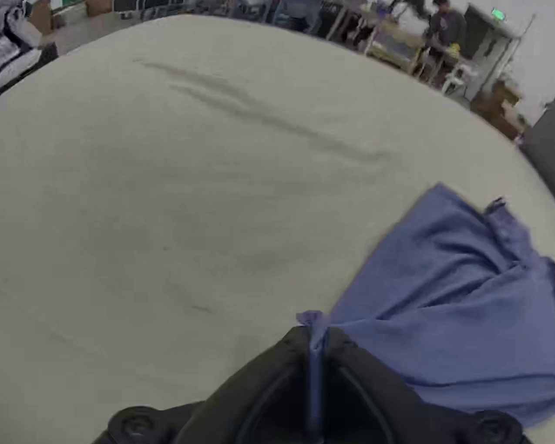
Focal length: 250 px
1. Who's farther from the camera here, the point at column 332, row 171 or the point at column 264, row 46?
Comparing how far the point at column 332, row 171 and the point at column 264, row 46 are from the camera, the farther is the point at column 264, row 46.
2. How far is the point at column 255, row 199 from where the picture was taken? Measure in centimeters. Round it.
The z-distance from the camera to the point at column 255, row 199 is 26 centimetres.
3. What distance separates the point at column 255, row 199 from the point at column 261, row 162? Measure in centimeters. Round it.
A string stretched from the point at column 255, row 199 to the point at column 261, row 162 would measure 6 centimetres.
